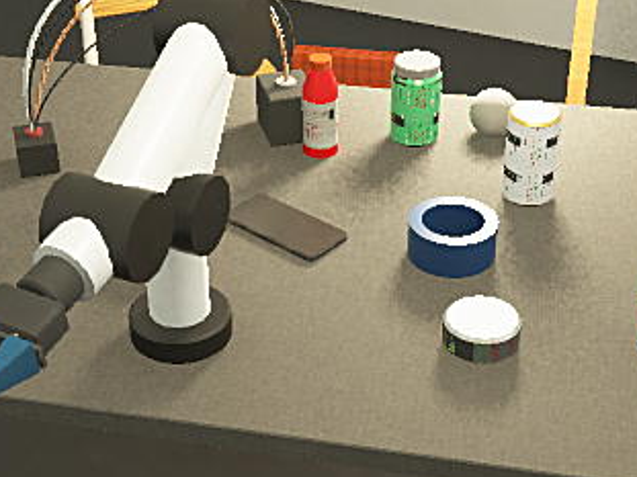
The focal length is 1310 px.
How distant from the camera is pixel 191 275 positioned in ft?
4.587

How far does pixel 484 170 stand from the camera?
1.773 m

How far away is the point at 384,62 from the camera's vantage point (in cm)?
295.3

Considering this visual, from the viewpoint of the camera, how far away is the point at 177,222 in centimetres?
133.3

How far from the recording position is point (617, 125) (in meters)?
1.874

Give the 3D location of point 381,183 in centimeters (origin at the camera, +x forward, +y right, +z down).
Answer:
(174.8, 8.4, -7.3)

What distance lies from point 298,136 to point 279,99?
2.57 inches

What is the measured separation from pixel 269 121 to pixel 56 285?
2.331 feet

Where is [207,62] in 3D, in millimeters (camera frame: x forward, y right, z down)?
(1319, -111, -177)

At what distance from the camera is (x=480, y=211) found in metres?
1.598

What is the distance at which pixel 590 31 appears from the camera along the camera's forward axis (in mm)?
2673

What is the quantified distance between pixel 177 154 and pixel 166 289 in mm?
191

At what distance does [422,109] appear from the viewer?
5.871ft

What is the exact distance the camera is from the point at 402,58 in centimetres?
179.0

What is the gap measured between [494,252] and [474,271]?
0.040 m

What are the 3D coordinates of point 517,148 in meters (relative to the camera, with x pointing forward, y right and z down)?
(1.655, 0.248, -0.113)
